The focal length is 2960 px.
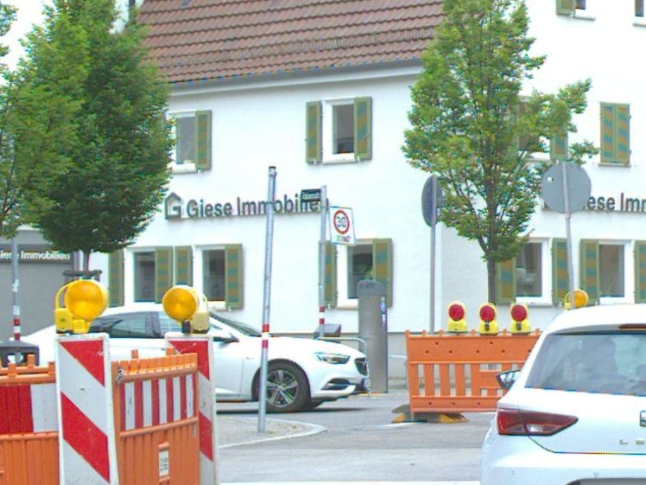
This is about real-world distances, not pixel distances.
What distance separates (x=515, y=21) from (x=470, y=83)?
4.12 ft

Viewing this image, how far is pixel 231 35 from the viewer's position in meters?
57.0

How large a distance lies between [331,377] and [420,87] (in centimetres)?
1441

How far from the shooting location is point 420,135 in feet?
170

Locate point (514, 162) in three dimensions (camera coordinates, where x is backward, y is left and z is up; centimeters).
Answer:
(-4802, -310, 129)

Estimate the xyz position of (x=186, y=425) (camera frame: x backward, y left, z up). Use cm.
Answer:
(-1656, 76, -102)

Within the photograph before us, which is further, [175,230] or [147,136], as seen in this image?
[175,230]

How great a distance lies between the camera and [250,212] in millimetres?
55110

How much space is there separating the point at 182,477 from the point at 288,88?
3811 centimetres

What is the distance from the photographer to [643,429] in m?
13.8

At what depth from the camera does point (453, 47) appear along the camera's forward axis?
51228 millimetres

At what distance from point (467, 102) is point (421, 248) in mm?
3628

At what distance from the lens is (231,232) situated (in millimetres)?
55487

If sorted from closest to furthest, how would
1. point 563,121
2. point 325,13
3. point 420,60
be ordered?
1. point 563,121
2. point 420,60
3. point 325,13

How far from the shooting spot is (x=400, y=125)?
171ft

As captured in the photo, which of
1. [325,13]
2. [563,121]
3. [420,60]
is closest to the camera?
[563,121]

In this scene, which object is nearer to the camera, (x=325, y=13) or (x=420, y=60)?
(x=420, y=60)

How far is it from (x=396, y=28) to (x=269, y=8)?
167 inches

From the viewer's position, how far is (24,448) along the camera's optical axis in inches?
703

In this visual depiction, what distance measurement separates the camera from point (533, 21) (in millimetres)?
48383

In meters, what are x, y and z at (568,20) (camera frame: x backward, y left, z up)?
(-52.61, -4.37, 3.93)

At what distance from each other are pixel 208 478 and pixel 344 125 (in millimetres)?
35998

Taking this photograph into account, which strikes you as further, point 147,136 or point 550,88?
point 550,88
